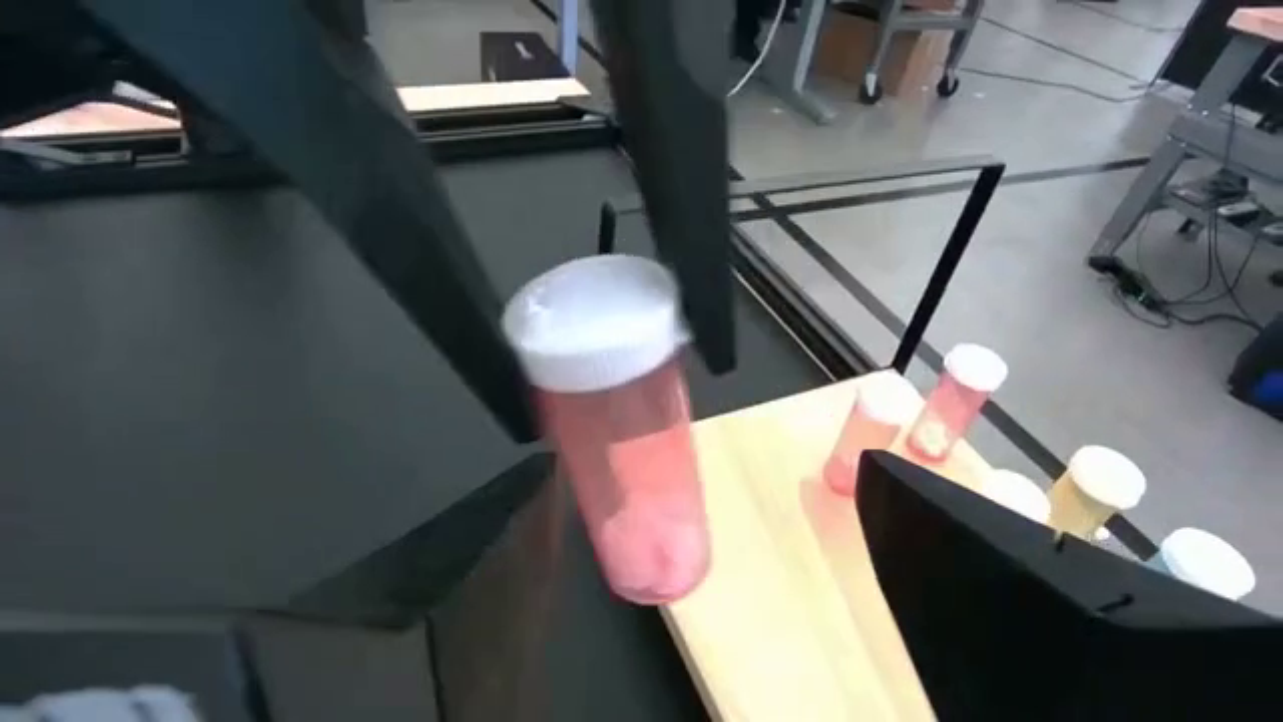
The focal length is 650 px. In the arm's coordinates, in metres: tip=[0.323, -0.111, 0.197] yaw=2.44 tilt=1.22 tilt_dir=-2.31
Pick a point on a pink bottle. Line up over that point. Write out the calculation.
Pink bottle: at (626, 472)
Going straight down, the gripper lands at: (706, 474)
Gap right in the picture ~ -0.014 m
Gap up in the picture ~ -0.005 m
Picture right, in the arm's axes = (cos(yaw), sin(yaw)) = (cos(2.44), sin(2.44)) = (-0.764, 0.645)
Picture up, in the arm's axes = (-sin(yaw), cos(yaw)) = (-0.645, -0.764)
Move = gap right * picture right + gap up * picture up = -0.014 * (-0.764, 0.645) + (-0.005) * (-0.645, -0.764) = (0.014, -0.005) m
Goal = tip + move = (0.323, -0.111) + (0.014, -0.005) = (0.337, -0.116) m
Distance to move = sqrt(0.014**2 + (-0.005)**2) = 0.015 m
Lined up to begin with (within 0.02 m)? 0.015 < 0.02, so yes
